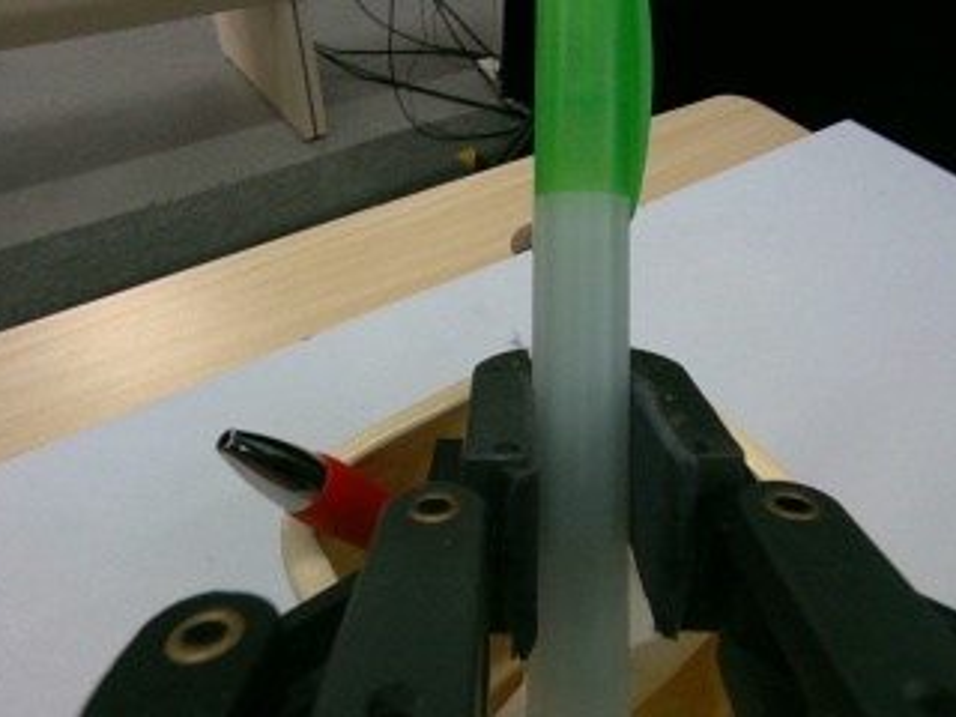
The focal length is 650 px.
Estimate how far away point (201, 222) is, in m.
1.481
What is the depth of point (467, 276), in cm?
32.3
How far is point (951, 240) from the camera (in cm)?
36.8
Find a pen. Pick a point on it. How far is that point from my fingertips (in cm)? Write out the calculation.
Where the fingertips would meet: at (574, 402), depth ~ 11.4 cm
Pen: at (333, 500), depth ~ 10.2 cm
Ahead = object depth - fingertip depth = 10.2 - 11.4 = -1.2 cm
Right of the fingertips ~ -3.9 cm
Down from the fingertips ~ 1.5 cm
Straight-line distance = sqrt(ahead**2 + right**2 + down**2) = sqrt((-1.2)**2 + (-3.9)**2 + 1.5**2) = 4.3 cm
